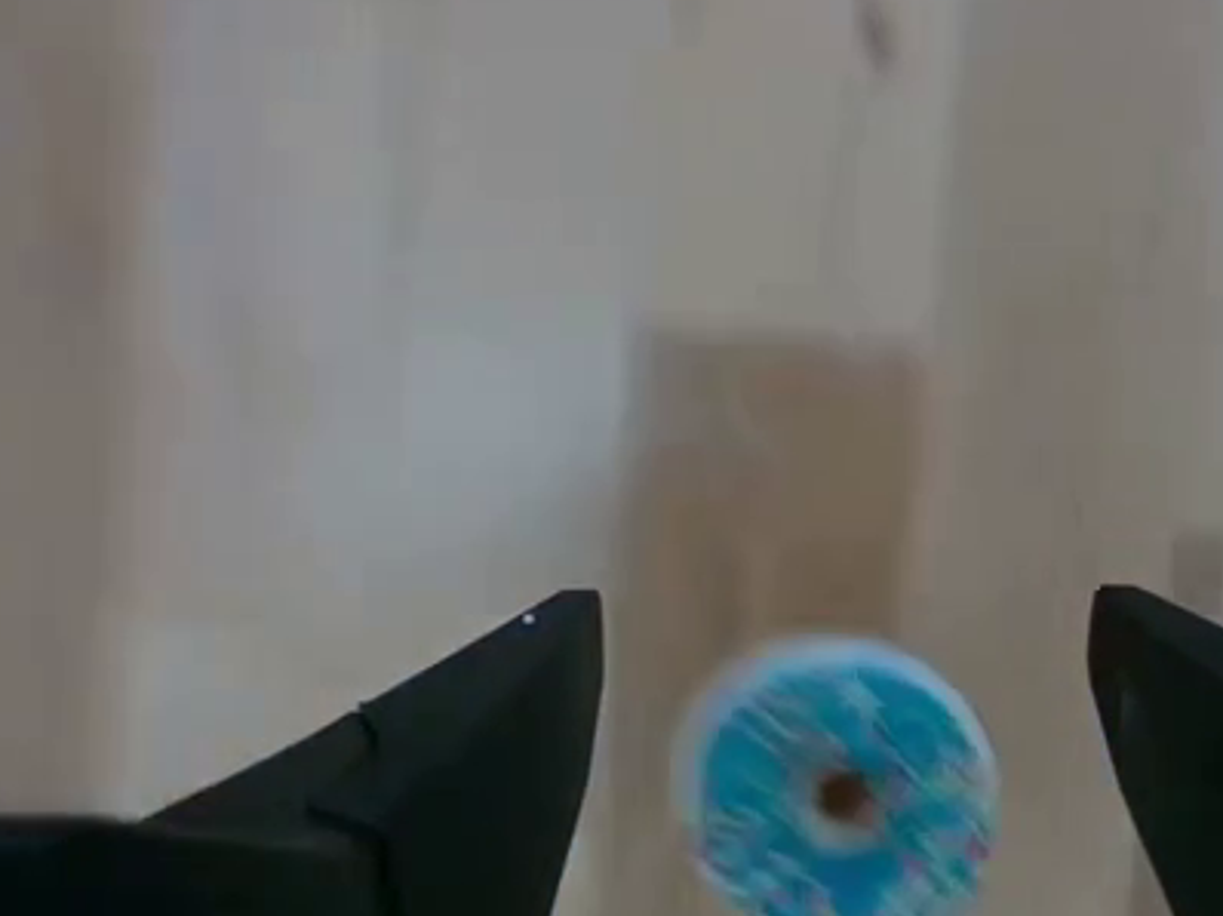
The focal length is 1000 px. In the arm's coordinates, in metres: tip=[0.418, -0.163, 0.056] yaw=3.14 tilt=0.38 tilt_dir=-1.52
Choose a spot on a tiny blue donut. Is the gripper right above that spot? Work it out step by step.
Tiny blue donut: pixel (840, 794)
Spot straight below the gripper: (833, 592)
Error right in the picture ≈ 0.000 m
Error up in the picture ≈ -0.029 m
Picture right, in the arm's axes = (cos(yaw), sin(yaw)) = (cos(3.14), sin(3.14)) = (-1.000, 0.002)
Picture up, in the arm's axes = (-sin(yaw), cos(yaw)) = (-0.002, -1.000)
Move = error right × picture right + error up × picture up = 0.000 × (-1.000, 0.002) + (-0.029) × (-0.002, -1.000) = (0.000, 0.029) m
Goal = tip + move = (0.418, -0.163) + (0.000, 0.029) = (0.418, -0.134) m
Distance to move = √(0.000² + 0.029²) = 0.029 m
Lined up (within 0.02 m)? 0.029 ≥ 0.02, so no
